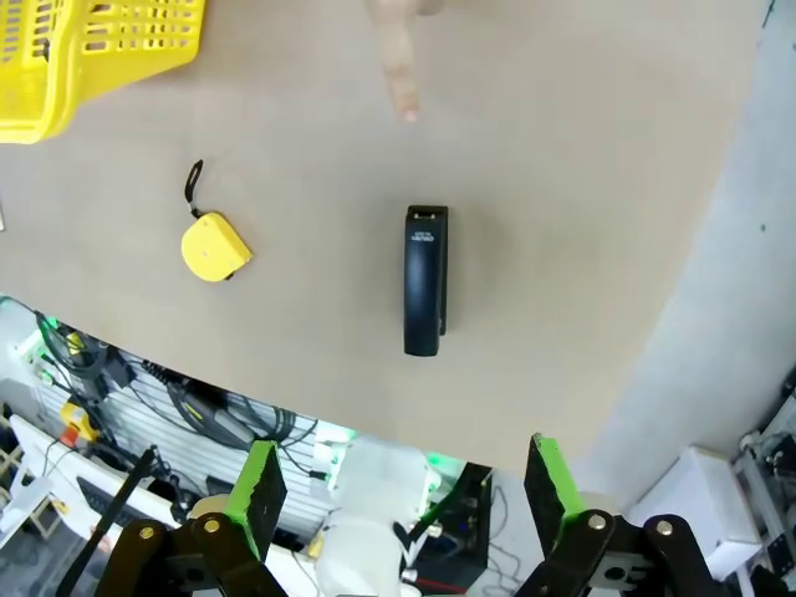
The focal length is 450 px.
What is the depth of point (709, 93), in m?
0.27
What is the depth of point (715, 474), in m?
1.40
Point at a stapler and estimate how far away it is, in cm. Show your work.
Location: (424, 280)
Endpoints: (424, 356), (426, 205)
Apparent size = sqrt((426 - 424)^2 + (356 - 205)^2) = 151 px
Actual size: about 11.9 cm
Depth = focal length * actual size / apparent size = 450 * 11.9 / 151 = 35.5 cm
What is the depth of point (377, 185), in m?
0.36
